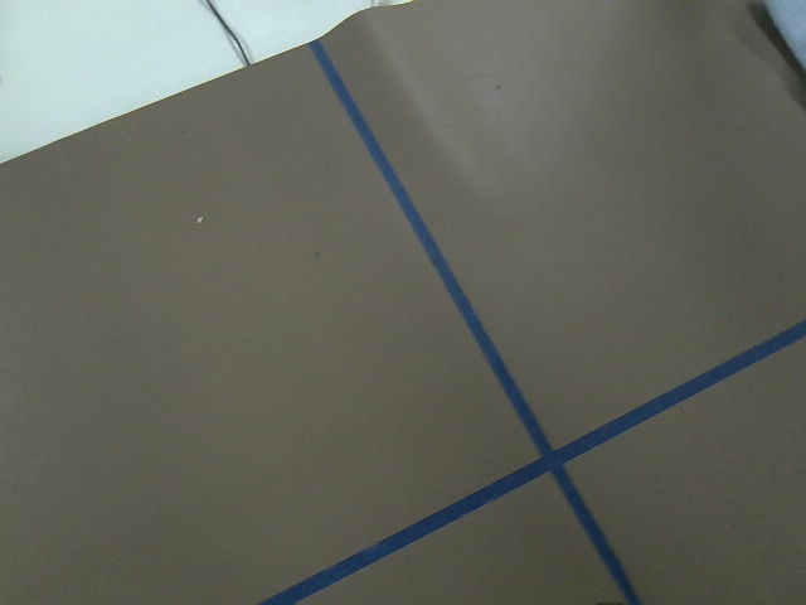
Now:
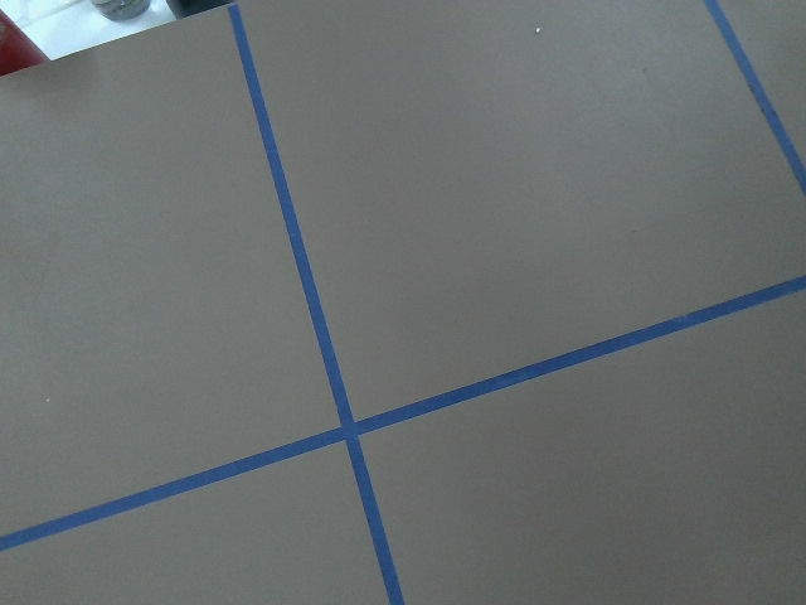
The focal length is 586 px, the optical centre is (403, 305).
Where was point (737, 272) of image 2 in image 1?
[425, 485]
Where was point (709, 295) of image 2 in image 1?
[395, 518]
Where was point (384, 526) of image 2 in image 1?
out of view
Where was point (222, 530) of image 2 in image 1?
out of view
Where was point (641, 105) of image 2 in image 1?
[319, 293]
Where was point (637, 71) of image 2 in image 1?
[315, 254]
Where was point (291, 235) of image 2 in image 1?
out of view
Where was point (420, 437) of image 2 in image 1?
out of view
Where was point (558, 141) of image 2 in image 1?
[227, 347]
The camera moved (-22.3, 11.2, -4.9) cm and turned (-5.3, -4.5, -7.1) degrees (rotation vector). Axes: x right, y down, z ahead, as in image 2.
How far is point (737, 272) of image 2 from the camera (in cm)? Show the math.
In image 1: (425, 485)
Lens distortion: small
Corrected for the turn = (425, 485) rotated by (5.3, 4.5, 7.1) degrees = (451, 432)
Disparity in x = 451 − 737 = -286 px
Pixels from centre = 451 − 403 = 48 px
Depth = (focal length × move right − pixels from centre × move ahead) ÷ disparity = (586 × (-22.3) − 48 × (-4.9)) ÷ (-286) = (-13067.8 − (-235.2)) ÷ (-286) = -12832.6 ÷ (-286) = 44.9 cm
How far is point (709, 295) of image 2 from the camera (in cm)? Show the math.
In image 1: (395, 518)
Lens distortion: small
Corrected for the turn = (395, 518) rotated by (5.3, 4.5, 7.1) degrees = (418, 459)
Disparity in x = 418 − 709 = -291 px
Pixels from centre = 418 − 403 = 15 px
Depth = (focal length × move right − pixels from centre × move ahead) ÷ disparity = (586 × (-22.3) − 15 × (-4.9)) ÷ (-291) = (-13067.8 − (-73.5)) ÷ (-291) = -12994.3 ÷ (-291) = 44.7 cm
